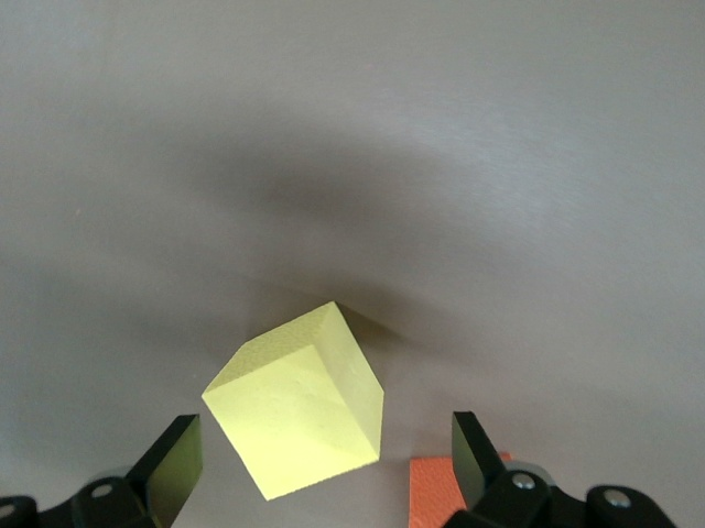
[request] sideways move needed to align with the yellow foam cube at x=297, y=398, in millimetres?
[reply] 14 left
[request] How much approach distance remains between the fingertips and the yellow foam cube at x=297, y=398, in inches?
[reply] 0.9
